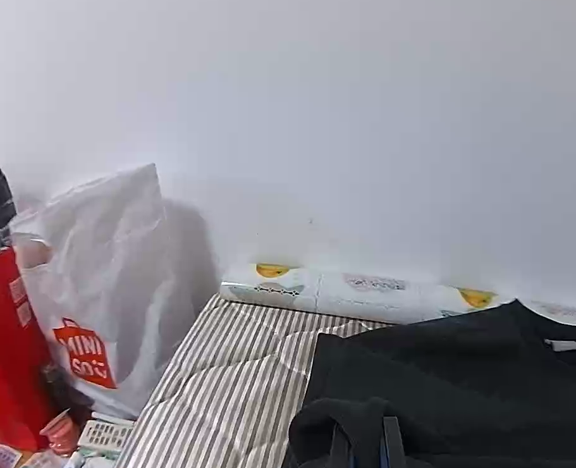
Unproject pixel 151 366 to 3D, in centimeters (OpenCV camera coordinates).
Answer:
(-17.4, 15.2, 44.2)

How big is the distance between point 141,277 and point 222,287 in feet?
0.326

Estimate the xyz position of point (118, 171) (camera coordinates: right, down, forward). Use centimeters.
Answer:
(-23.6, -9.7, 50.6)

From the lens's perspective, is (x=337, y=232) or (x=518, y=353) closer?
(x=518, y=353)

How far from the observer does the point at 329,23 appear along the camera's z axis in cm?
40.4

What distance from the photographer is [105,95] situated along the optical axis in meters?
0.482

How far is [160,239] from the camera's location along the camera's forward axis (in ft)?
1.466

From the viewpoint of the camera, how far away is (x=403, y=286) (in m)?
0.435

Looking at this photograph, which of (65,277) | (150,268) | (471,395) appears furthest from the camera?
(150,268)

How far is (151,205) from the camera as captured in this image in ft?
1.407

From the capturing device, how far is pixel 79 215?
15.09 inches

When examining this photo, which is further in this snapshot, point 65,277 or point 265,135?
point 265,135

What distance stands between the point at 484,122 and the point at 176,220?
39.5 centimetres

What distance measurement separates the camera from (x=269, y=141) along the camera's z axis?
45.5 cm

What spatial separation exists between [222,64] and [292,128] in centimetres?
12.2

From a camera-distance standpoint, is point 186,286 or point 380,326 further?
point 186,286

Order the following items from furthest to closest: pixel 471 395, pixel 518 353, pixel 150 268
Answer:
pixel 150 268, pixel 518 353, pixel 471 395

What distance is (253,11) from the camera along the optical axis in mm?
416

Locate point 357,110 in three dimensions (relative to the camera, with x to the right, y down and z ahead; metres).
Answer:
(0.072, -0.141, 0.424)

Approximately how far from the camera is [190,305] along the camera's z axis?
1.599 feet

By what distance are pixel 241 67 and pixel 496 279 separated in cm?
40.5

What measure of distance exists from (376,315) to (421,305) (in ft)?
0.173

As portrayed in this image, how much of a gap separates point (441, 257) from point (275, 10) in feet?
1.187
